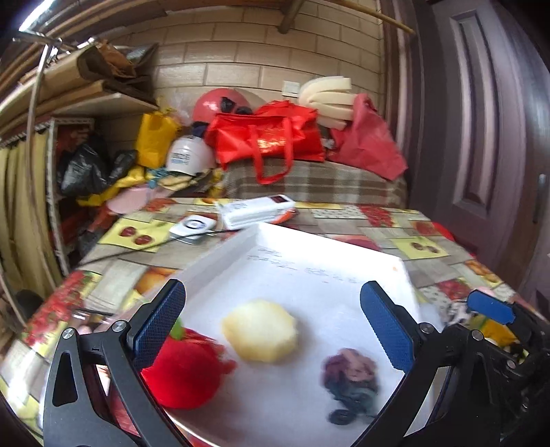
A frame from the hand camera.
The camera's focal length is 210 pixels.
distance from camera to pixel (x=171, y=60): 744 mm
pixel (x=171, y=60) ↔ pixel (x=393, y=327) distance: 1246 mm
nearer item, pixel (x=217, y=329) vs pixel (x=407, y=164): pixel (x=217, y=329)
